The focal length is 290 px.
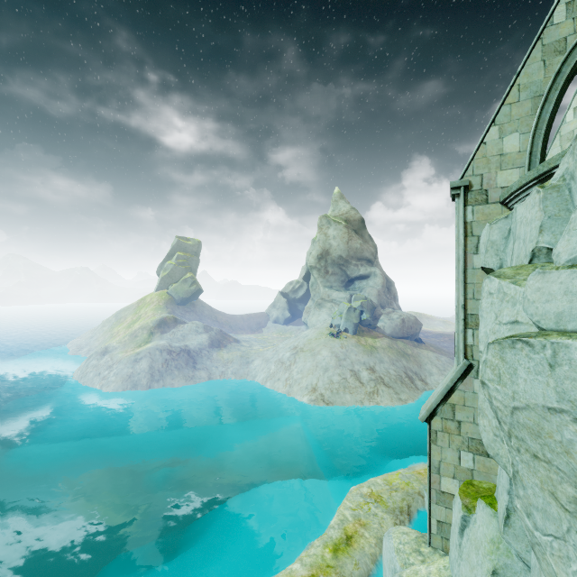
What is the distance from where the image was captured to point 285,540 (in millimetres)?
15617

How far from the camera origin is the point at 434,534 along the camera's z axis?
809cm

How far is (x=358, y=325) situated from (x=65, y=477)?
36535 mm

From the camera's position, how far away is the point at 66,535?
23.3m

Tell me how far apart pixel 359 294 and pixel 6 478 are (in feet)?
151

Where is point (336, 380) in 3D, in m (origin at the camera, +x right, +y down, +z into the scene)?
(5.73, 10.97, 34.25)

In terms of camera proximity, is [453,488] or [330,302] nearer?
[453,488]

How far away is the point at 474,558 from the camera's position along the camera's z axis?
17.4 ft

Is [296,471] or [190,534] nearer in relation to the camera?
[190,534]

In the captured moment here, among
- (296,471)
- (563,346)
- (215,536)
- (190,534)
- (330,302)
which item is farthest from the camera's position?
(330,302)

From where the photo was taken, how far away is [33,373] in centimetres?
5216

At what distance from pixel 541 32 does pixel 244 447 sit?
32.2 meters

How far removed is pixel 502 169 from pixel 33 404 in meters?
57.2

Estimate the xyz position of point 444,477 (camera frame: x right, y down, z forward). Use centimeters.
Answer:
(432, 522, 797)

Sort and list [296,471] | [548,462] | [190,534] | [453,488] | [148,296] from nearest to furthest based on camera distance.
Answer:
[548,462]
[453,488]
[190,534]
[296,471]
[148,296]

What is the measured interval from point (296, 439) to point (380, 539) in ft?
50.5

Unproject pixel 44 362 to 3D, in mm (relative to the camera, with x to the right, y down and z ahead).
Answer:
(-47153, 14381, 55781)

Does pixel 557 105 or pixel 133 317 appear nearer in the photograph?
pixel 557 105

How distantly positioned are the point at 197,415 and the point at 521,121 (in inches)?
1425

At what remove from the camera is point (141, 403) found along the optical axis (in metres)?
35.2

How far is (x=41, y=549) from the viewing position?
2239cm

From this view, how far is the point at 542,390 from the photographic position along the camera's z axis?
1.92m

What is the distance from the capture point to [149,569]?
16297 mm
